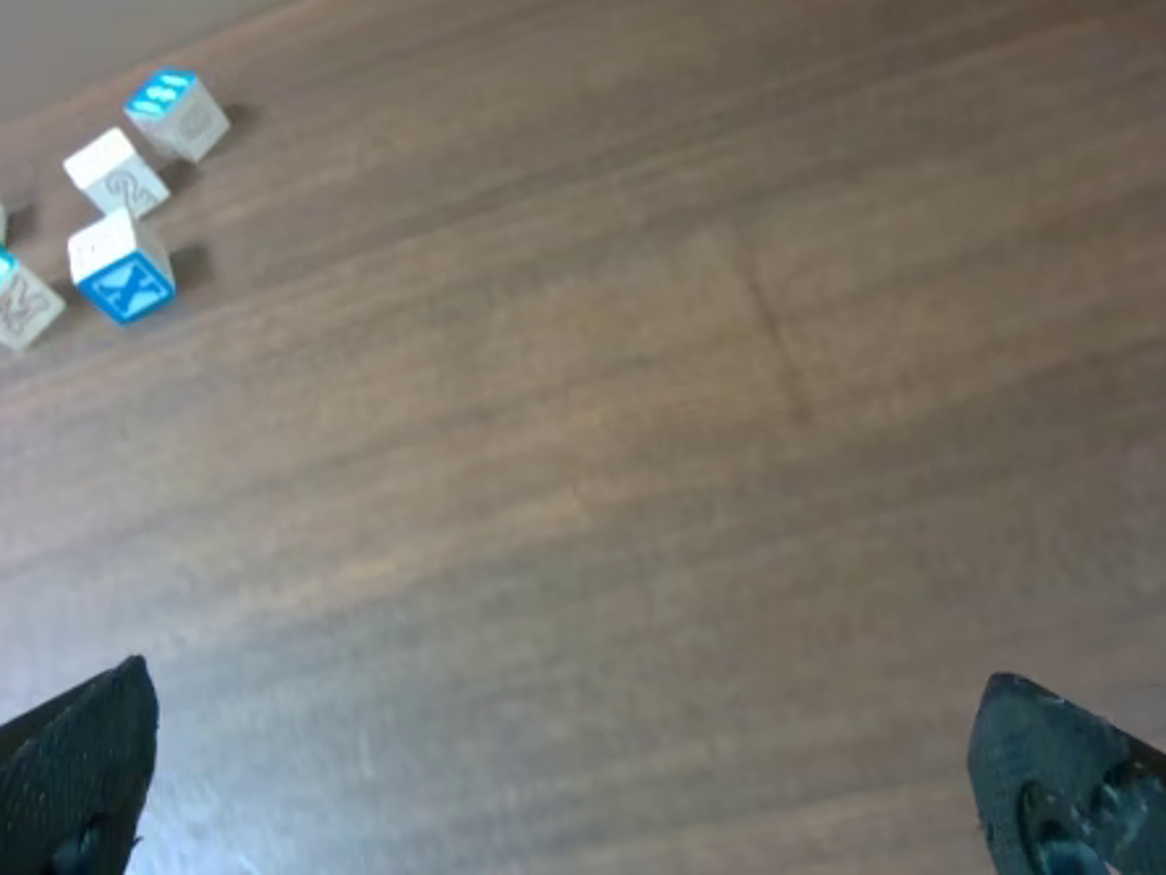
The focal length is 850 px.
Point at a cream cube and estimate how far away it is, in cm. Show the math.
Position in the image: (111, 173)
Edges: (89, 145), (142, 213)
Apparent size = √((142 − 89)² + (213 − 145)²) = 86 px
Physical size ≈ 3.9 cm
Distance = focal length × physical size ÷ apparent size = 850 × 3.9 ÷ 86 = 38.5 cm
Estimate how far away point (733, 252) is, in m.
0.30
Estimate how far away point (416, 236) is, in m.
0.35
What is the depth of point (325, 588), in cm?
27.1
